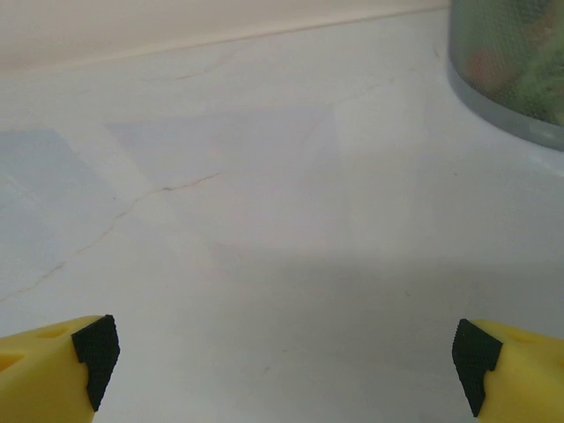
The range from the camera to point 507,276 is 16.7 cm.
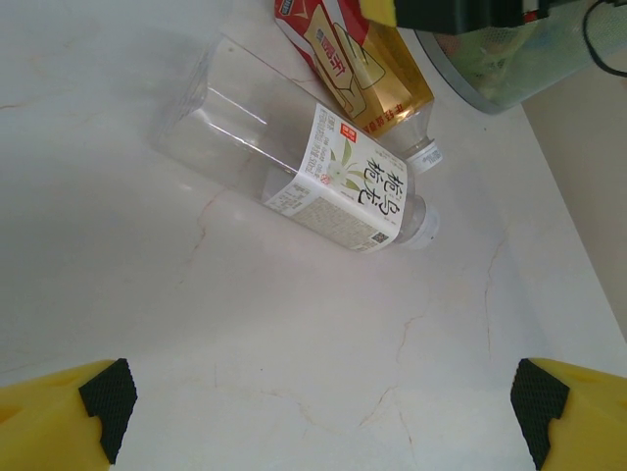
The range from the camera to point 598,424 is 6.4 cm.
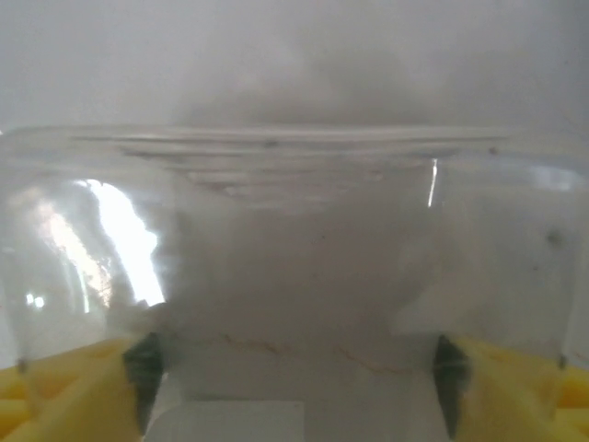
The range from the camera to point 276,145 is 7.9 cm.
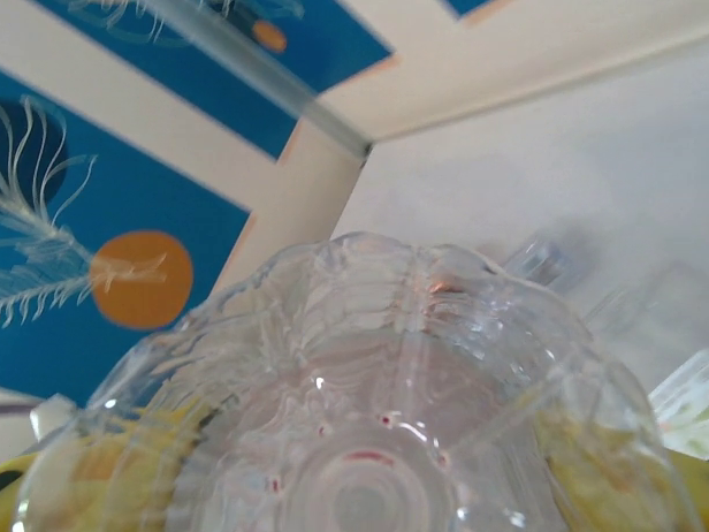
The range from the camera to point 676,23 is 42.2 cm.
